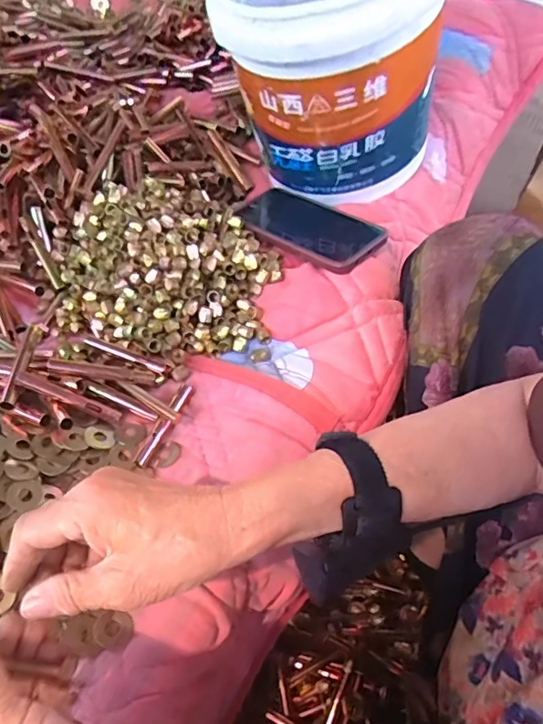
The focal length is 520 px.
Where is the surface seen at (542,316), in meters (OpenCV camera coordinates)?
(0.206, -0.031, 0.411)

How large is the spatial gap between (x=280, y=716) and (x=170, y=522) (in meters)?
0.356

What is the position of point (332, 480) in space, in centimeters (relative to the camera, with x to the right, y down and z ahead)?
(3.3, 6.6, 27.7)

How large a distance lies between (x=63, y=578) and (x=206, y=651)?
0.424ft

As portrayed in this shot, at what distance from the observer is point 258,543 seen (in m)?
0.259

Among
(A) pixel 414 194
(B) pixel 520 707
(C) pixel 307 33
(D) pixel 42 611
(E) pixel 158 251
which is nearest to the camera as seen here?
(D) pixel 42 611

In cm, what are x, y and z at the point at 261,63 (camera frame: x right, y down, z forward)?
(-1.0, -25.2, 48.9)

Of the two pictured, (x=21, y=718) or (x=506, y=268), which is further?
(x=506, y=268)

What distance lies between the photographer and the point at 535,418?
0.308m

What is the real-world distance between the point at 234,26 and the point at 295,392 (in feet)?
1.011

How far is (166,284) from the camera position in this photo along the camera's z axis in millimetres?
492

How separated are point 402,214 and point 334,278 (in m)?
0.149

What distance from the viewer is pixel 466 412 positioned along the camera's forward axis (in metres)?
0.314

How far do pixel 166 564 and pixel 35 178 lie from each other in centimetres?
46.0

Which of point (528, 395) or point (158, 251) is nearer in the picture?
point (528, 395)

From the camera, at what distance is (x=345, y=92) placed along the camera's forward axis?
1.613 feet

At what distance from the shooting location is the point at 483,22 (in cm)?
82.1

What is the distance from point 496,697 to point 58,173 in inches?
23.63

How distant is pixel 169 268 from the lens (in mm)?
498

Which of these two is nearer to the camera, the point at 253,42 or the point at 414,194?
the point at 253,42

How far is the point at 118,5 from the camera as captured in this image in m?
0.965

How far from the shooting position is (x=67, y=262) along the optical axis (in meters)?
0.532

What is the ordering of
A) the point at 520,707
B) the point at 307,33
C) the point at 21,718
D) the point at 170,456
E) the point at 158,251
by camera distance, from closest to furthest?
the point at 21,718, the point at 520,707, the point at 170,456, the point at 307,33, the point at 158,251
